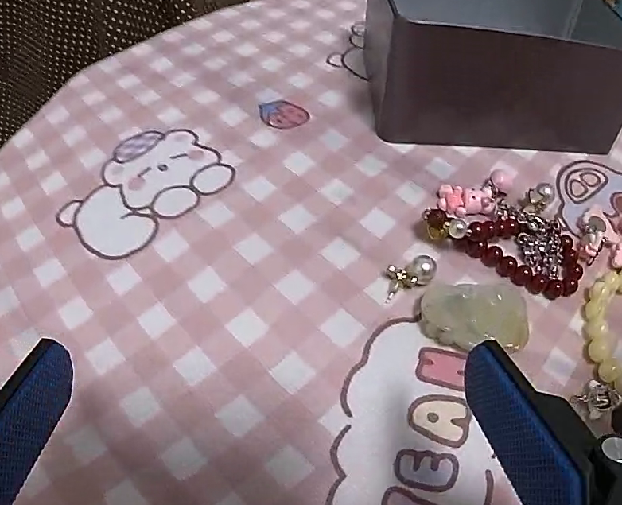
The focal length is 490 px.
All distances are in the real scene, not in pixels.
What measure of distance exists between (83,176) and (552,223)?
0.718ft

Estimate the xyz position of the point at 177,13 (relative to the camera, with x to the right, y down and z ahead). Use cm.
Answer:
(-17.0, -30.9, 56.3)

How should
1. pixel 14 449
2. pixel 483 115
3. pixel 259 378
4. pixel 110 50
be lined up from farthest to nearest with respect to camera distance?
pixel 110 50 > pixel 483 115 > pixel 259 378 > pixel 14 449

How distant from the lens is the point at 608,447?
71mm

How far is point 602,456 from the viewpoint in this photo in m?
0.069

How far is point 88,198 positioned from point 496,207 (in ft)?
0.611

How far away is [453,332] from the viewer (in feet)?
0.573

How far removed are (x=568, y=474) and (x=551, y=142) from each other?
0.684 feet

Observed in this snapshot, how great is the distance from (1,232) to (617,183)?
313 mm

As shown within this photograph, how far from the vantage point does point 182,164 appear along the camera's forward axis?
222mm

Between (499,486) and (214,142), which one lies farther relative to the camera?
(214,142)

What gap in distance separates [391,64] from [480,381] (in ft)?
0.484

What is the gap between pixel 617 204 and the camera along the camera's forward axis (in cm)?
21.8

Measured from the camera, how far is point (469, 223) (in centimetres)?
20.6

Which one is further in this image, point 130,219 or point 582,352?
point 130,219

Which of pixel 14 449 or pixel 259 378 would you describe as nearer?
pixel 14 449

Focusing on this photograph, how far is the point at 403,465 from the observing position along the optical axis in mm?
147

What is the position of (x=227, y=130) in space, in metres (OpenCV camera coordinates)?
(-0.041, -0.061, 0.238)

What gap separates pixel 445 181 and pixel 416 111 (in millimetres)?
36

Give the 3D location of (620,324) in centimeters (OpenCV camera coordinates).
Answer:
(13.2, 3.4, 17.8)

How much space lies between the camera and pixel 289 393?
16.1cm

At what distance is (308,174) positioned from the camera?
8.69 inches

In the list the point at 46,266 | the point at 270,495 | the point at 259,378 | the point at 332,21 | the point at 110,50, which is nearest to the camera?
the point at 270,495
